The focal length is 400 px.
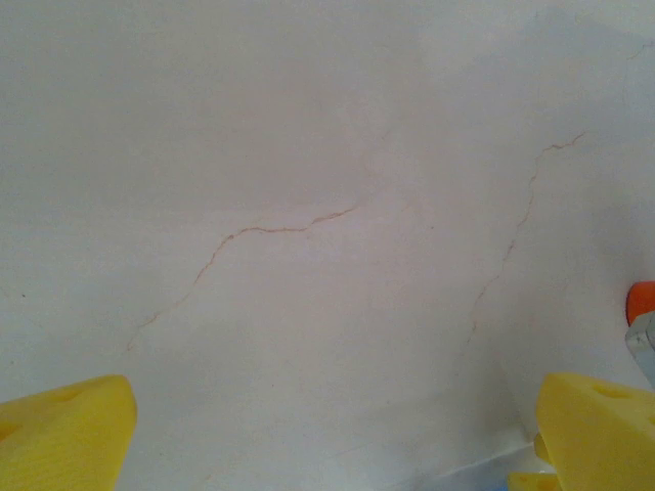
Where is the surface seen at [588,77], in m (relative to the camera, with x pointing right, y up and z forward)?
(0.219, 0.141, 0.335)

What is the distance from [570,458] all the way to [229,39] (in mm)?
211

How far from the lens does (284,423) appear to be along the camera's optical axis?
0.188 meters

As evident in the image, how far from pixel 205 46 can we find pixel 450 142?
154 mm

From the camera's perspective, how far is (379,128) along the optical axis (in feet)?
0.761

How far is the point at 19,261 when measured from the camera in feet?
0.493

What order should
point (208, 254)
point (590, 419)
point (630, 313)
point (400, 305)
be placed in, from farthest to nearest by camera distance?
point (630, 313) > point (400, 305) > point (208, 254) > point (590, 419)

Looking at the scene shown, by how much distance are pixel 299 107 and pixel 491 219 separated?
5.70 inches

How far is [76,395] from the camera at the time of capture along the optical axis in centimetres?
7.8

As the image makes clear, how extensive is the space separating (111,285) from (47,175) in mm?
50

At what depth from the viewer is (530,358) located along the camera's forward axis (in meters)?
0.266

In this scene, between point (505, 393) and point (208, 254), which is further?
point (505, 393)

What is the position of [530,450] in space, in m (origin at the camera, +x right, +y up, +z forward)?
(0.131, -0.133, 0.257)

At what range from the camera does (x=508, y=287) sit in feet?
0.866

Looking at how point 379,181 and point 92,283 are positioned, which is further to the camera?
point 379,181

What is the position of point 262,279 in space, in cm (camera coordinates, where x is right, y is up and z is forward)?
(-3.1, -1.7, 19.1)

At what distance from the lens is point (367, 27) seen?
9.31 inches

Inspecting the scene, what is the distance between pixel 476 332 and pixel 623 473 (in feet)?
0.601

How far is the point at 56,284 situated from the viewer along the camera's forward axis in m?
0.155

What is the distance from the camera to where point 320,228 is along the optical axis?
0.208 meters

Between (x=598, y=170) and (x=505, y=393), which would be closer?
(x=505, y=393)

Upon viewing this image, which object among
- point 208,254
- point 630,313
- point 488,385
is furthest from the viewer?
point 630,313

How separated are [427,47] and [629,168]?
0.228 m
